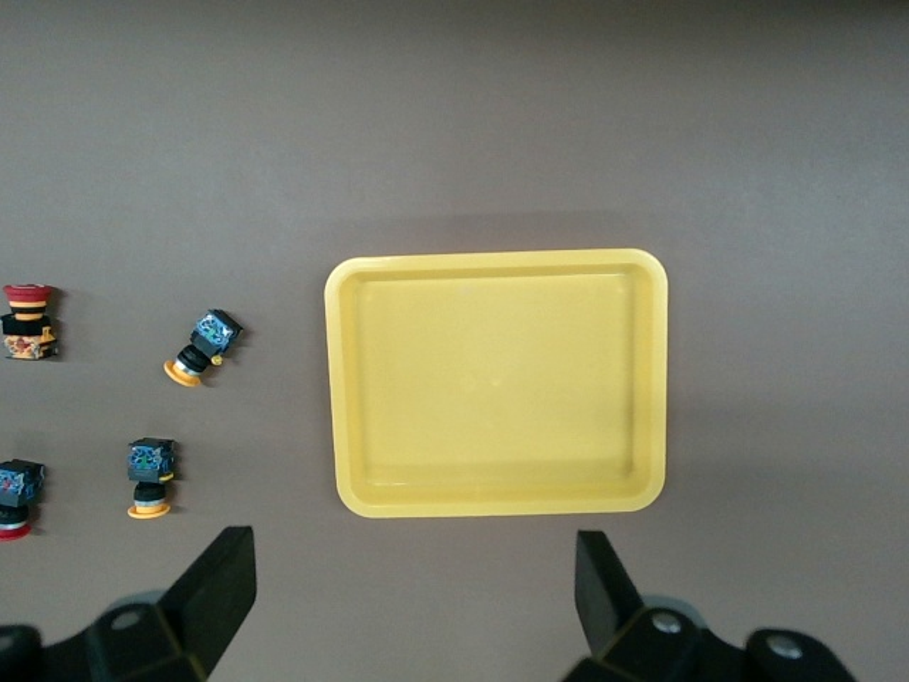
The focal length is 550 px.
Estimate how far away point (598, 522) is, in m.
0.588
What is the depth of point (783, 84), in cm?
53.2
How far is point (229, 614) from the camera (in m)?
0.133
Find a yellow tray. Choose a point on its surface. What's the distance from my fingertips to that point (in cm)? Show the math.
Where the fingertips would meet: at (421, 543), depth ≈ 16.4 cm
Yellow tray: at (497, 385), depth ≈ 57.4 cm
Ahead = object depth - fingertip depth = 57.4 - 16.4 = 41.0 cm
Right of the fingertips ≈ 5.2 cm
Down from the fingertips ≈ -1.5 cm
Straight-line distance = √(ahead² + right² + down²) = √(41.0² + 5.2² + (-1.5)²) = 41.4 cm
